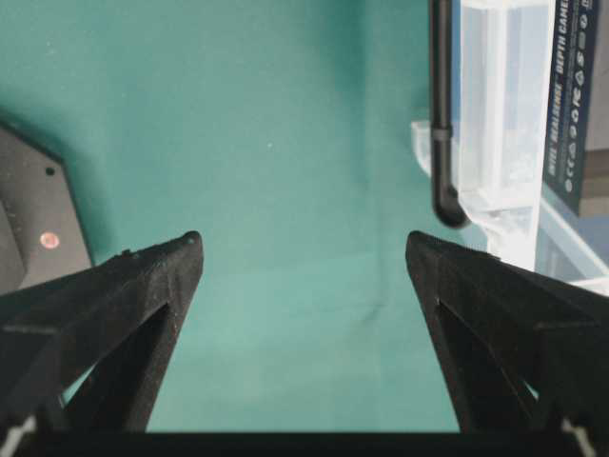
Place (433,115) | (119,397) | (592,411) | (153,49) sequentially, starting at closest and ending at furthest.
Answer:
(592,411)
(119,397)
(433,115)
(153,49)

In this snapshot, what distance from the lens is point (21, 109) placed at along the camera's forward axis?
341 millimetres

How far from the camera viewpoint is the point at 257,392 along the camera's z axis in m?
0.46

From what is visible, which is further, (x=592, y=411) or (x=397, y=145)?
(x=397, y=145)

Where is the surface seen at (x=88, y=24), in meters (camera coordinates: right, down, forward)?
(-0.111, -0.107, 0.322)

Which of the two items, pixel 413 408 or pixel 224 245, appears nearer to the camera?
pixel 224 245

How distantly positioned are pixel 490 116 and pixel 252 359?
28.9cm

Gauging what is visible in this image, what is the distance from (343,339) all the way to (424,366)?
70mm

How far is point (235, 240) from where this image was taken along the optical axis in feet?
1.28

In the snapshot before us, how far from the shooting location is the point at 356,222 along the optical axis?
1.279 ft

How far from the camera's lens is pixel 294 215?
0.38 meters

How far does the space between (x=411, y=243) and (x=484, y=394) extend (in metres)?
0.04

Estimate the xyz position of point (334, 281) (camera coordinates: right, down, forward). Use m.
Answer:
(0.026, 0.039, 0.411)

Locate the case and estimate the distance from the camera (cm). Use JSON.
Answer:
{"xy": [500, 133], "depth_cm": 20.3}

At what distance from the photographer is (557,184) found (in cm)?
28.9

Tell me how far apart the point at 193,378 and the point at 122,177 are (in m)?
0.17

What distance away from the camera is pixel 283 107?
350 millimetres

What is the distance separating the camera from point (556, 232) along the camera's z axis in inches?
11.27
